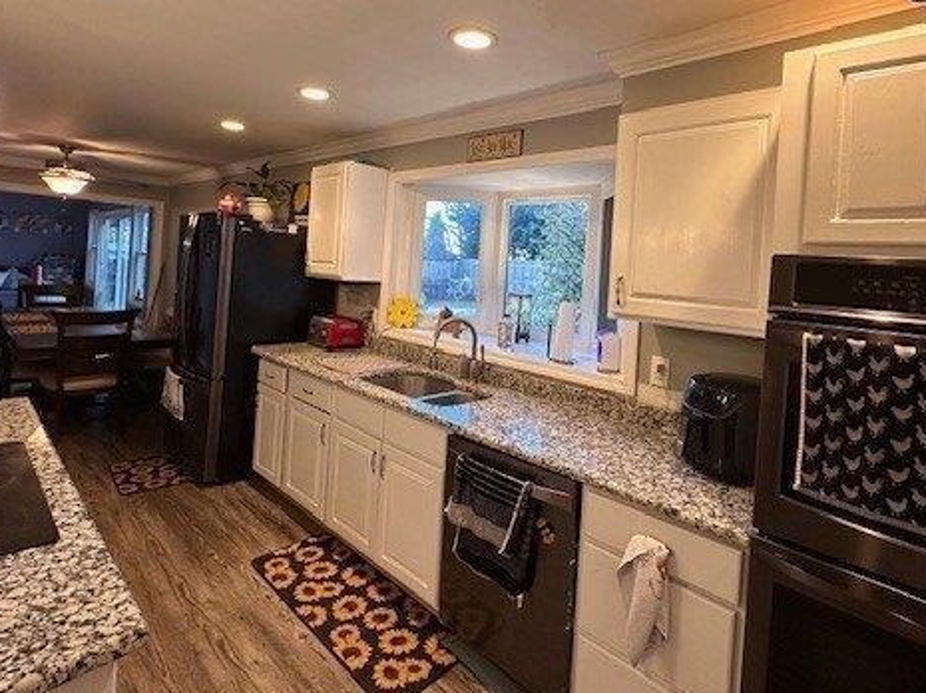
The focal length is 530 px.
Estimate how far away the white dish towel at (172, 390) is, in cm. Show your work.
Edge pixels: (172, 368), (172, 417)
Actual size ≈ 33.1 cm
Size in the image = 417 - 368 = 49 px
Distance = focal length · actual size / size in the image = 530 · 33.1 / 49 = 358.0 cm
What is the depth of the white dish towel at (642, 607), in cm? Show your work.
Edge pixels: (640, 533), (638, 664)
Actual size ≈ 34.9 cm
Size in the image = √((640 - 638)² + (664 - 533)²) = 131 px
Distance = focal length · actual size / size in the image = 530 · 34.9 / 131 = 141.2 cm
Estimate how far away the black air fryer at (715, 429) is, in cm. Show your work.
Edge pixels: (720, 372), (720, 483)
Actual size ≈ 32.4 cm
Size in the image = 483 - 372 = 111 px
Distance = focal length · actual size / size in the image = 530 · 32.4 / 111 = 154.7 cm
